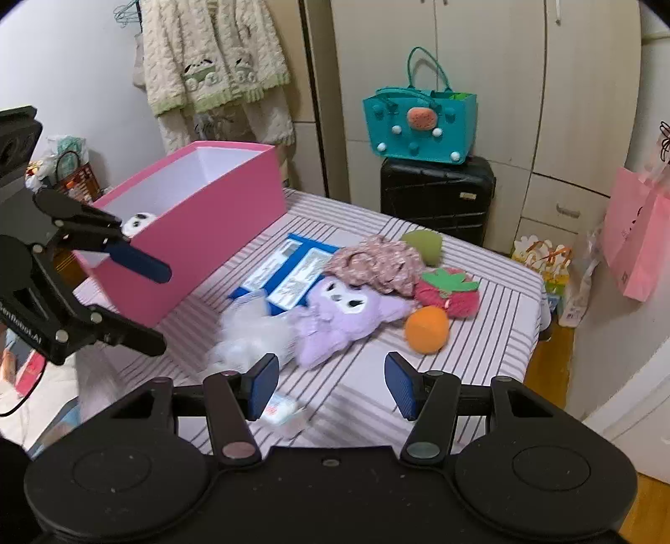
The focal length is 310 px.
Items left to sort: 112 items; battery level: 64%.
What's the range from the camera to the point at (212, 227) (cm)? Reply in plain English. The point at (212, 227) lies at roughly 35.8 centimeters from the camera.
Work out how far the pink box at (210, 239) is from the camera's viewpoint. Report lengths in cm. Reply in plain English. The pink box at (210, 239) lies at roughly 36.1 centimeters from the camera.
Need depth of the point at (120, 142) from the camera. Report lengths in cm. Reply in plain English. The scene depth at the point at (120, 142) is 117.4 centimeters.
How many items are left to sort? There are 112 items left to sort.
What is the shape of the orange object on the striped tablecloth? Round
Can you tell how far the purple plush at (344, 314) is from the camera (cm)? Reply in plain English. From the lens, the purple plush at (344, 314) is about 27.4 centimeters away.
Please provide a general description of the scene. A table with a striped cloth holds an open pink box, a purple plush toy, a blue and white package and other soft items. Black robotic equipment appears in the foreground and at the left. Behind the table are pale cabinets, a teal bag resting on a black suitcase, and hanging clothes.
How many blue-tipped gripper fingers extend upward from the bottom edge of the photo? Two fingers
